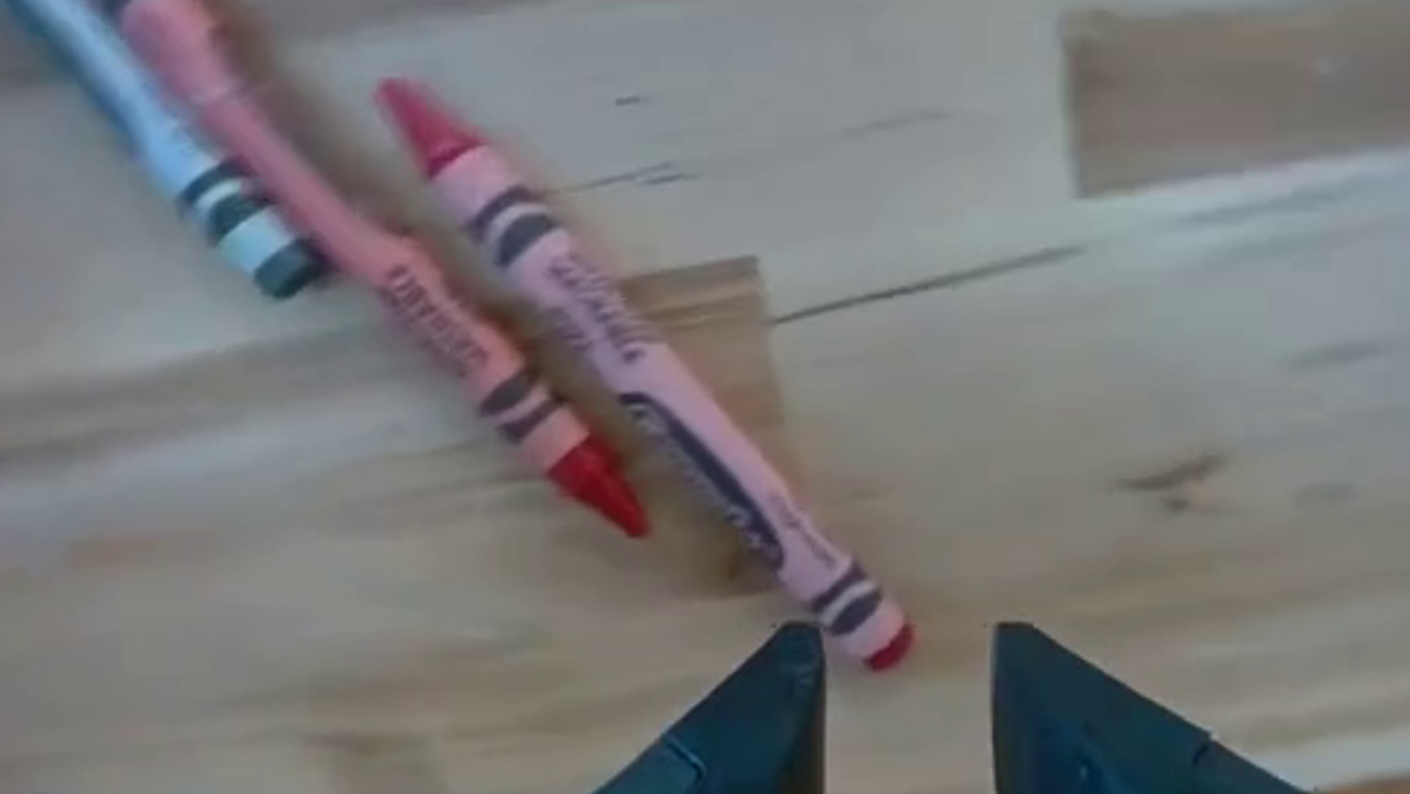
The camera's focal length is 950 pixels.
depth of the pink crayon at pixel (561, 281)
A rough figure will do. Maybe 12 cm.
